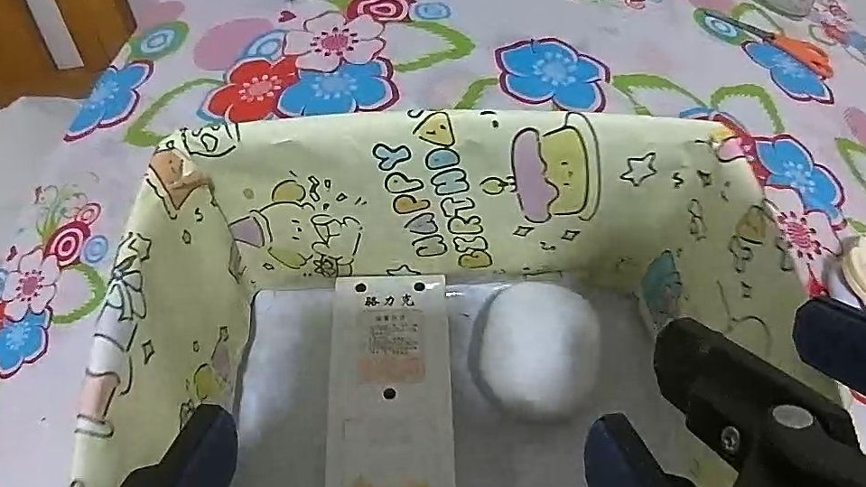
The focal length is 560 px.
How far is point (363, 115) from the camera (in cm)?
16.8
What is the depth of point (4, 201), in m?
0.37
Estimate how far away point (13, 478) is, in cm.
19.4
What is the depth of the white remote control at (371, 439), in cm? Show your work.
Actual span: about 4.3 cm
Edge pixels: (326, 440), (454, 439)
Span in the image = sqrt((454 - 326)^2 + (440 - 439)^2) = 128 px
Depth = focal length * actual span / span in the image = 560 * 4.3 / 128 = 18.8 cm
